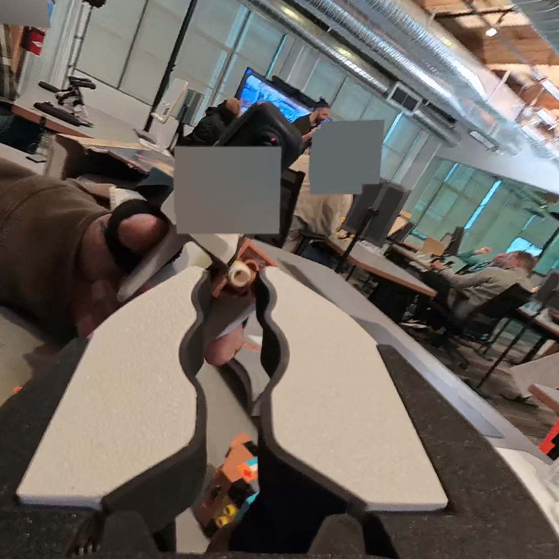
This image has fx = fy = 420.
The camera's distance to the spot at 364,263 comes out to 98 in.
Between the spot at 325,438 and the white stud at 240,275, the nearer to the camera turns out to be the spot at 325,438.
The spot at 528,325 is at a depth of 157 in.
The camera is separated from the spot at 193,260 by 7 in.
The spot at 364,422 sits 3 in from the camera.
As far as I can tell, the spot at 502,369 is 203 in from the camera.
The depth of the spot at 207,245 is 6 in.
